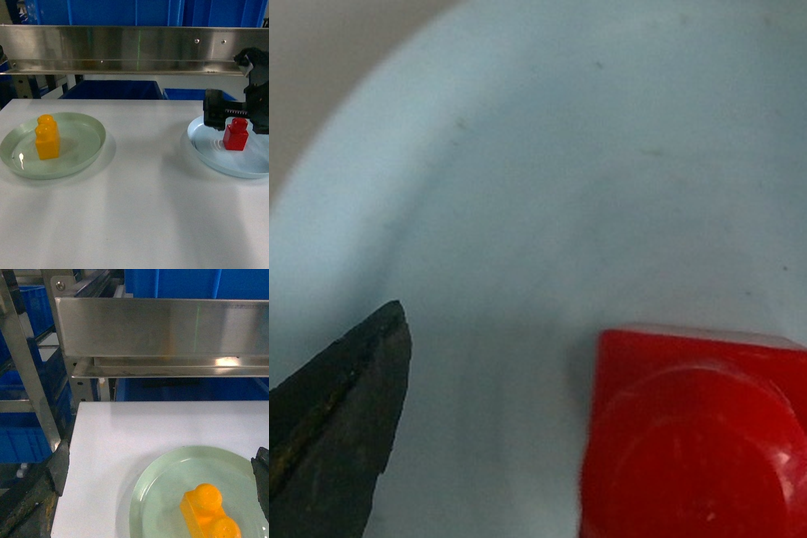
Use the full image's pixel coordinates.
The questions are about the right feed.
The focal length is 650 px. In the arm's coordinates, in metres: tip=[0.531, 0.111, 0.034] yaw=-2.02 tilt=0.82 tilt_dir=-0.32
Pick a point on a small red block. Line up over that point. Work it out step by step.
Small red block: pixel (703, 443)
Where the gripper would land: (683, 335)
Error right in the image ≈ 0.005 m
Error up in the image ≈ -0.014 m
Image right, in the arm's axes = (cos(yaw), sin(yaw)) = (cos(-2.02), sin(-2.02)) = (-0.434, -0.901)
Image up, in the arm's axes = (-sin(yaw), cos(yaw)) = (0.901, -0.434)
Move = error right × image right + error up × image up = 0.005 × (-0.434, -0.901) + (-0.014) × (0.901, -0.434) = (-0.015, 0.002) m
Goal = tip + move = (0.531, 0.111) + (-0.015, 0.002) = (0.516, 0.113) m
Length of the move = √((-0.015)² + 0.002²) = 0.015 m
Lined up already (within 0.02 m)? 0.015 < 0.02, so yes
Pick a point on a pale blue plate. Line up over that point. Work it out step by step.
Pale blue plate: pixel (657, 102)
Where the gripper would land: (683, 335)
Error right in the image ≈ -0.004 m
Error up in the image ≈ 0.048 m
Image right, in the arm's axes = (cos(yaw), sin(yaw)) = (cos(-2.02), sin(-2.02)) = (-0.434, -0.901)
Image up, in the arm's axes = (-sin(yaw), cos(yaw)) = (0.901, -0.434)
Move = error right × image right + error up × image up = -0.004 × (-0.434, -0.901) + 0.048 × (0.901, -0.434) = (0.045, -0.017) m
Goal = tip + move = (0.531, 0.111) + (0.045, -0.017) = (0.576, 0.094) m
Length of the move = √(0.045² + (-0.017)²) = 0.048 m
Lined up already (within 0.02 m)? 0.048 ≥ 0.02, so no
